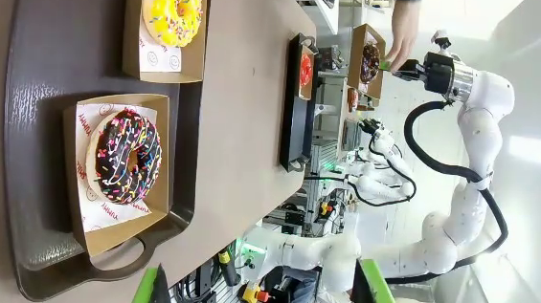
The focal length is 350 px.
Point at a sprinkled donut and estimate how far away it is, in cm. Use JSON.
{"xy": [125, 132], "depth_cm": 31.1}
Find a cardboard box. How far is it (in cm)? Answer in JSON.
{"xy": [193, 54], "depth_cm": 43.3}
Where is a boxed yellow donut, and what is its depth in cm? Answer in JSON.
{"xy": [155, 60], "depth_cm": 39.0}
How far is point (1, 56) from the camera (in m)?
0.215
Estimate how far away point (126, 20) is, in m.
0.321
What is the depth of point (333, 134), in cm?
288.2
